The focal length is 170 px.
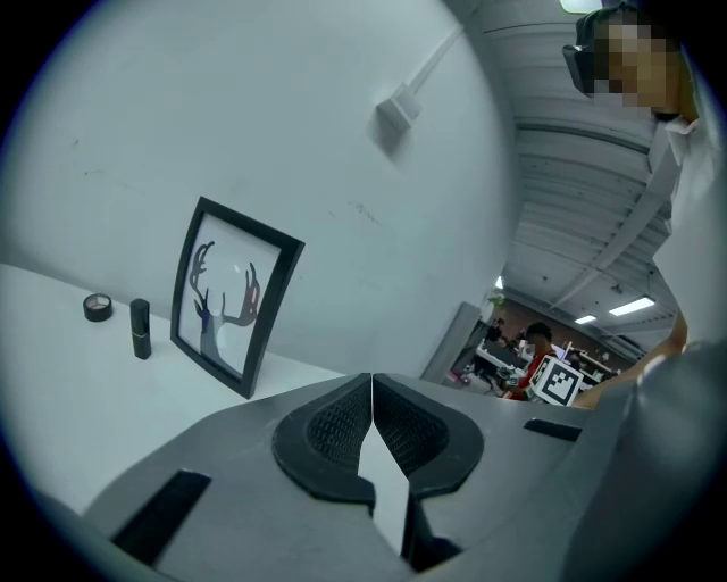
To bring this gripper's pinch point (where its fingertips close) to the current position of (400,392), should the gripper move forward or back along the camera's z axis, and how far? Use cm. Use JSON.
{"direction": "back", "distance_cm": 3.0}

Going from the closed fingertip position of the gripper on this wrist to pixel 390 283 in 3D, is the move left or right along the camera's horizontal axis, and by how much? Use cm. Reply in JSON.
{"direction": "right", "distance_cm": 6.5}

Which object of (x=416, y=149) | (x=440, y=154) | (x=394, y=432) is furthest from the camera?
(x=440, y=154)

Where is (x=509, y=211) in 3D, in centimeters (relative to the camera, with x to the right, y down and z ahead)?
(124.1, -67.9, 115.6)

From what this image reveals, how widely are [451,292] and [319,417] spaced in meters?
0.91

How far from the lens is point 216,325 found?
163 millimetres

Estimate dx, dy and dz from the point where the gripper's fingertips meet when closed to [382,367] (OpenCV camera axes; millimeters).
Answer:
(59, 273, 572)

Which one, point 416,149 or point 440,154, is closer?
point 416,149

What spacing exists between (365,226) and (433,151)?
34.0 centimetres

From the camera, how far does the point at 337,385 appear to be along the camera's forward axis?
8.6 centimetres

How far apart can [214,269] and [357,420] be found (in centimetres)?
20.5

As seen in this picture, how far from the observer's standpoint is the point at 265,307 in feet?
0.52

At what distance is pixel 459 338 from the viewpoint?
0.95m

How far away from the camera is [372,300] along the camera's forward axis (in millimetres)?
492

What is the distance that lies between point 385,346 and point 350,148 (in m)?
0.62

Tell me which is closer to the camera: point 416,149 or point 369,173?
point 369,173

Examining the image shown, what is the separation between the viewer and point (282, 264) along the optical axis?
0.15 metres

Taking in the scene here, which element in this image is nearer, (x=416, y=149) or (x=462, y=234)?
(x=416, y=149)

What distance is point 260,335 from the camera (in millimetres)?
162

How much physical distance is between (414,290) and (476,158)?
2.169ft

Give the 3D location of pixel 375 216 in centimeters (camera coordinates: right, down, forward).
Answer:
(2.2, -17.6, 39.1)

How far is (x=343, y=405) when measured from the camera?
0.245ft

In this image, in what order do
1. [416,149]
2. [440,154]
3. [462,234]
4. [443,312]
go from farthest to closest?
1. [443,312]
2. [462,234]
3. [440,154]
4. [416,149]

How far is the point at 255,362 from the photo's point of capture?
0.543ft

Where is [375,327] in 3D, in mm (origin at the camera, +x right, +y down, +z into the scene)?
(30, 123, 547)

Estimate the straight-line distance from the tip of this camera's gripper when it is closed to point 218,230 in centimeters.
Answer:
21.3

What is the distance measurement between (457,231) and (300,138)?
661 millimetres
